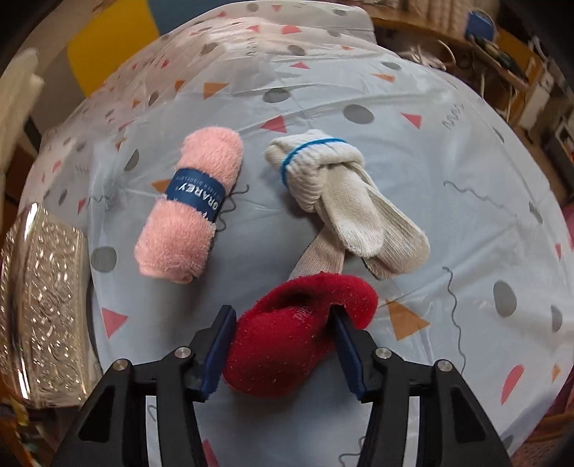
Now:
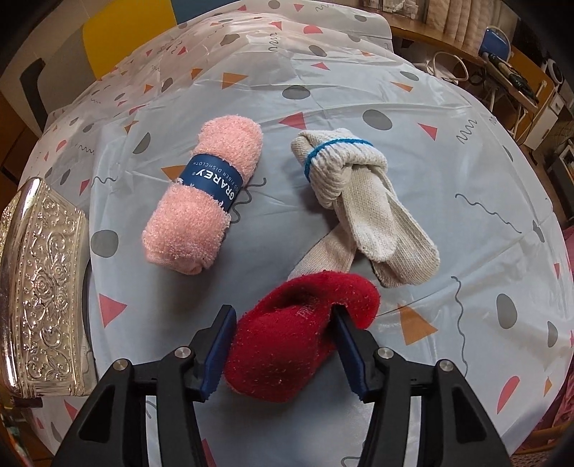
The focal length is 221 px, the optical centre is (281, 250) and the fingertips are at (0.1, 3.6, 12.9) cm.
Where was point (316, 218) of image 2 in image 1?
[301, 221]
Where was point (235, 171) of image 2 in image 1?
[215, 181]
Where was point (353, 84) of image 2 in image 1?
[333, 80]
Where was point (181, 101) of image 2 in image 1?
[166, 115]
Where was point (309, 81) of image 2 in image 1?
[289, 82]
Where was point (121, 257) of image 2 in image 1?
[119, 271]
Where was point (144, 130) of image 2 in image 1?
[133, 147]
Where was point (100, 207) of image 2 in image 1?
[97, 225]
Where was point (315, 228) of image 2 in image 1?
[302, 231]
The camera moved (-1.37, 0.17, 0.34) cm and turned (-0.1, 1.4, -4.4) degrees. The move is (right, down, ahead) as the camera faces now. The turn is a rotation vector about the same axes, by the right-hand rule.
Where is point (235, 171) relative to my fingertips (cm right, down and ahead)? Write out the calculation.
In image 1: (215, 181)
Lens distortion: small
With the camera's turn undone = (215, 181) rotated by (0.1, -1.4, 4.4) degrees = (215, 175)
Parallax in x = 215 - 235 = -20 px
Pixels from centre = 215 - 281 = -66 px
Depth = (focal length · move right - pixels from centre · move ahead) / parallax = (221 · (-1.37) - (-66) · 0.34) / (-20) = (-302.77 - (-22.44)) / (-20) = -280.33 / (-20) = 14.0 cm
Right of the camera ≈ -3.1 cm
Down from the camera ≈ -5.4 cm
From the fingertips = (right, down, depth) - fingertips = (-3.1, -5.4, 14.0) - (0.1, 3.6, 12.9) = (-3.2, -9.0, 1.1) cm
Between the fingers? no
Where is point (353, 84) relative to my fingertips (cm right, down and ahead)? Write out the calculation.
In image 1: (333, 80)
Lens distortion: too large to triangulate
Estimated depth ≈ 20.1 cm
Right of the camera ≈ 8.8 cm
Down from the camera ≈ -20.3 cm
From the fingertips = (right, down, depth) - fingertips = (8.8, -20.3, 20.1) - (0.1, 3.6, 12.9) = (8.7, -23.9, 7.2) cm
Between the fingers? no
